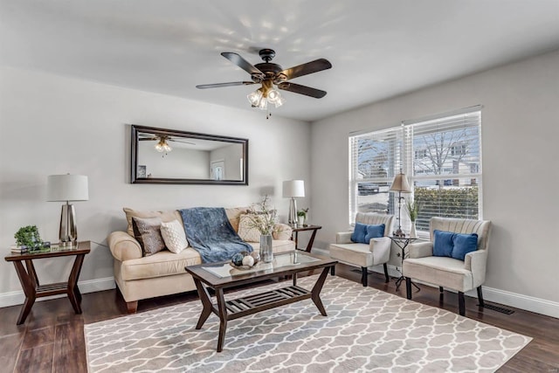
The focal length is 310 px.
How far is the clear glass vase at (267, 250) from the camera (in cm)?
302.3
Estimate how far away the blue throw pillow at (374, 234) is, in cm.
427.3
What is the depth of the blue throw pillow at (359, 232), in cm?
446.9
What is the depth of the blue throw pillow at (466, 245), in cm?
327.7
